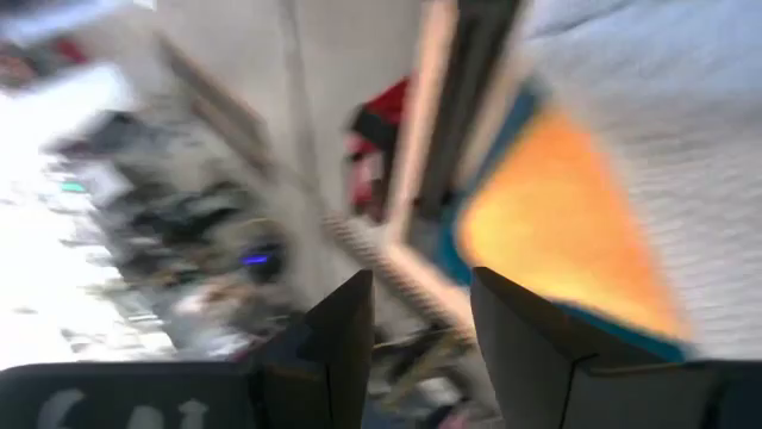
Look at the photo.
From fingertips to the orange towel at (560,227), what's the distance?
approx. 59 millimeters

